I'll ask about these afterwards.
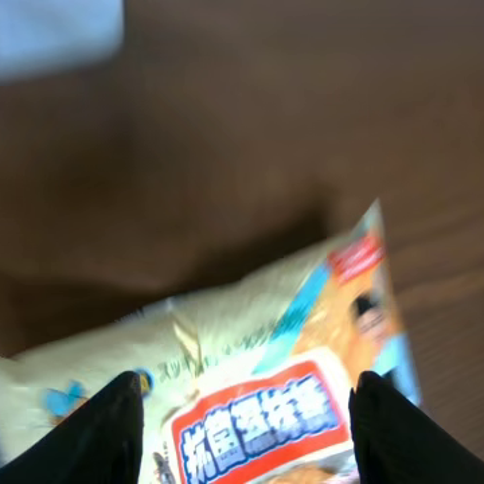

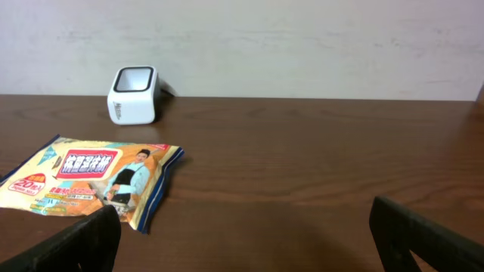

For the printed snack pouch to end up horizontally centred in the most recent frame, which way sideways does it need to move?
Right.
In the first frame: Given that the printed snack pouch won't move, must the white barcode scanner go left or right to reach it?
Right.
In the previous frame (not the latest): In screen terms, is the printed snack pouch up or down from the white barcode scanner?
Down.
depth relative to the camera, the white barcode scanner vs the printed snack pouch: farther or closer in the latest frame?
Farther.
